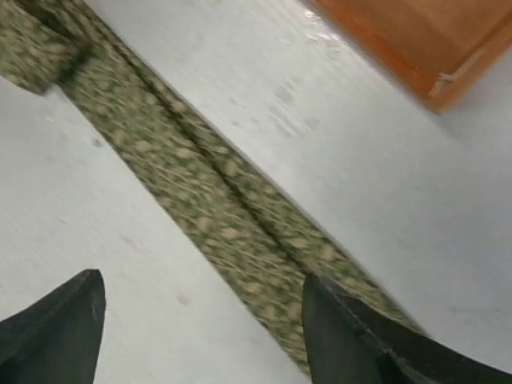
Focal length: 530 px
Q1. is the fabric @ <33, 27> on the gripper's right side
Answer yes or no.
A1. No

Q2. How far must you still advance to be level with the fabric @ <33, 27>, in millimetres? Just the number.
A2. 144

